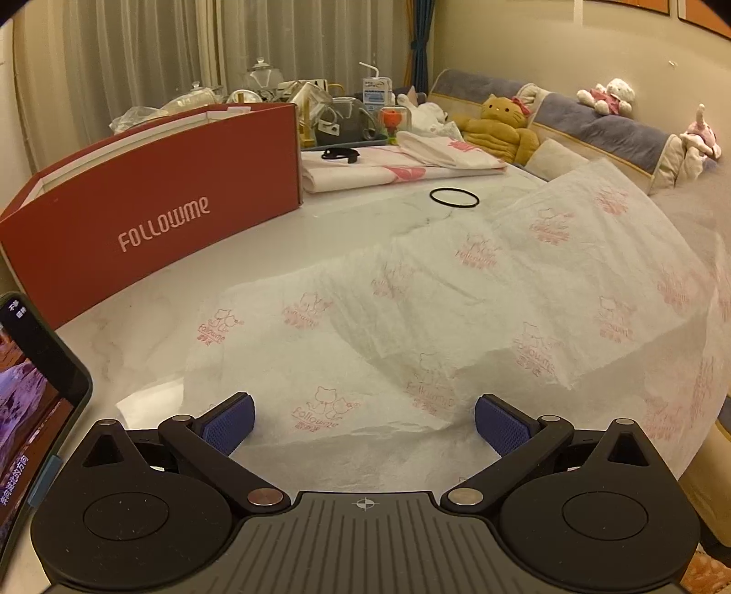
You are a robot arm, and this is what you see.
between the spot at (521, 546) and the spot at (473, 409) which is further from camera spot at (473, 409)
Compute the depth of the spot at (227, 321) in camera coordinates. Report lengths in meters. 0.188
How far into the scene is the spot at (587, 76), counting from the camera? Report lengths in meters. 1.080
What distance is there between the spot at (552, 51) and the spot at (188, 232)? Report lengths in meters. 1.930
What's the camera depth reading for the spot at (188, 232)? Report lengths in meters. 0.253
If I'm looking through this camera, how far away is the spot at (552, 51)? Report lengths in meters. 1.167
